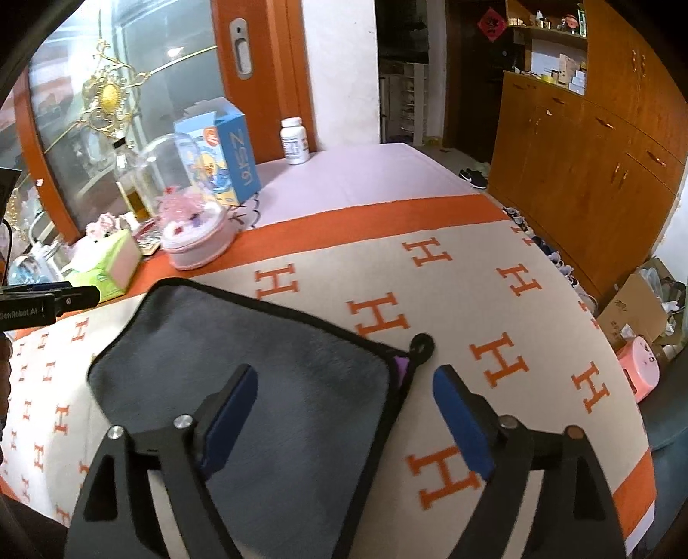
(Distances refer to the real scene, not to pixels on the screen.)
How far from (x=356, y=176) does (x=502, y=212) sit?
263 millimetres

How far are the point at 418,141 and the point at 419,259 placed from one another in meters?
3.121

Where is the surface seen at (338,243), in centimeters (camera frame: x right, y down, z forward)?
(-0.8, -6.4, 32.0)

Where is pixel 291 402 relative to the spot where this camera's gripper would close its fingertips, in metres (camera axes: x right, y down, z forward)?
(-0.040, 0.042, 0.050)

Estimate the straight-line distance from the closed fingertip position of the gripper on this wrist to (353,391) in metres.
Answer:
0.062

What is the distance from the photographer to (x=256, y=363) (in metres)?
0.203

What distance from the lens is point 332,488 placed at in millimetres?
133

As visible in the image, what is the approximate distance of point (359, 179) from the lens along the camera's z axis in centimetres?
44.1

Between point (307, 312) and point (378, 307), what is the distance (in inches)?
2.70

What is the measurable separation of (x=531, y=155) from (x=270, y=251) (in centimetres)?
189.9

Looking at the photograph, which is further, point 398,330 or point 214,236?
point 214,236

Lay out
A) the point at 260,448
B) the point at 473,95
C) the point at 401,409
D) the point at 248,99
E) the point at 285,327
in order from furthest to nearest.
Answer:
the point at 473,95
the point at 248,99
the point at 285,327
the point at 401,409
the point at 260,448

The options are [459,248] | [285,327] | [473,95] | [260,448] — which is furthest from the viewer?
[473,95]

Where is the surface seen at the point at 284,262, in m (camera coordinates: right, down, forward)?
(-0.071, -0.039, 0.303)

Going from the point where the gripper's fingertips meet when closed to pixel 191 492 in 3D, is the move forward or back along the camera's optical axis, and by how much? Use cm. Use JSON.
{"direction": "back", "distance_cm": 8.8}

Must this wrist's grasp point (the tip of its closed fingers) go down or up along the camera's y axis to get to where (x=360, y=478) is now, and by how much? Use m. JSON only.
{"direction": "down", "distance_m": 0.078}

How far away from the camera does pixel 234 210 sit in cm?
40.6

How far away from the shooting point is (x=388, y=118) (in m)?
2.568

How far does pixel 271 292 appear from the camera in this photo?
10.75 inches

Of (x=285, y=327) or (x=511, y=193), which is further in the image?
(x=511, y=193)

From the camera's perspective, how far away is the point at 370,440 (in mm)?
156

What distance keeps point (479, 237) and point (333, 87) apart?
475 mm

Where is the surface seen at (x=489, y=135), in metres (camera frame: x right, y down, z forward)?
(1.416, -1.566, 1.931)

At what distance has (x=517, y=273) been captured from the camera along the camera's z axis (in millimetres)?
268

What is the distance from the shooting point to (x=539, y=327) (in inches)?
8.58

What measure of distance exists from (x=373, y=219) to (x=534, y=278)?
22.7 cm

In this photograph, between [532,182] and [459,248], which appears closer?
[459,248]
